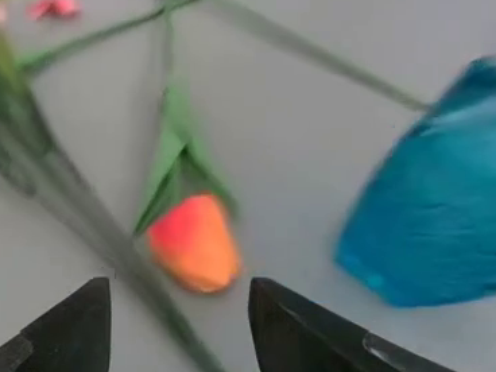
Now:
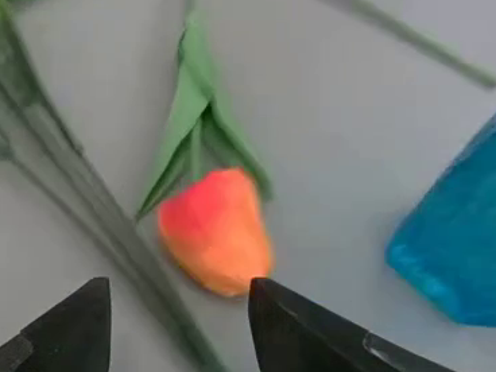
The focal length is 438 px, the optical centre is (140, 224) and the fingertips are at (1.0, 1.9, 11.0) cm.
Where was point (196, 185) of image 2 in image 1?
[176, 207]
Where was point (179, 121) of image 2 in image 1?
[163, 160]
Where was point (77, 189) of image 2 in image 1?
[86, 217]
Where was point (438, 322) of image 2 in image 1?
[381, 306]
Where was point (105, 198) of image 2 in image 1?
[108, 223]
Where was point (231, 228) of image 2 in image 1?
[206, 239]
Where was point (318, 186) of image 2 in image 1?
[278, 204]
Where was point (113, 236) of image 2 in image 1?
[116, 253]
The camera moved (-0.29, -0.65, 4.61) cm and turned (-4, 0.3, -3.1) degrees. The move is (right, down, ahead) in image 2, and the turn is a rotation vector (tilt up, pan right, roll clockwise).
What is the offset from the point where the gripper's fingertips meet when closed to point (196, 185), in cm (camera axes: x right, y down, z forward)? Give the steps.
Same point in image 1: (176, 207)
Lens distortion: small
With the camera's turn undone = (176, 207) rotated by (4, -0.3, 3.1) degrees = (176, 178)
Parallax in x = 176 - 196 = -20 px
Pixels from centre = 176 - 140 = 36 px
Depth = (focal length * move right - pixels from centre * move ahead) / parallax = (438 * (-0.29) - 36 * 4.61) / (-20) = (-127.02 - 165.96) / (-20) = -292.98 / (-20) = 14.6 cm
Right of the camera = (x - centre x) * depth / focal length = (196 - 140) * 14.6 / 438 = 1.9 cm
Down from the camera = (y - centre y) * depth / focal length = (185 - 224) * 14.6 / 438 = -1.3 cm
Offset = (right, down, depth) - fingertips = (1.9, -1.3, 14.6) - (1.0, 1.9, 11.0) = (0.9, -3.2, 3.6) cm
Would the fingertips close on that exact spot? no
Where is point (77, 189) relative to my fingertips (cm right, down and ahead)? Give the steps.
Same point in image 1: (86, 217)
Lens distortion: small
With the camera's turn undone = (86, 217) rotated by (4, -0.3, 3.1) degrees = (85, 183)
Parallax in x = 85 - 77 = 8 px, too small to triangulate
Depth ≈ 16.9 cm
Right of the camera = (x - centre x) * depth / focal length = (77 - 140) * 16.9 / 438 = -2.4 cm
Down from the camera = (y - centre y) * depth / focal length = (189 - 224) * 16.9 / 438 = -1.4 cm
Offset = (right, down, depth) - fingertips = (-2.4, -1.4, 16.9) - (1.0, 1.9, 11.0) = (-3.4, -3.3, 5.9) cm
Would the fingertips close on that exact spot? no
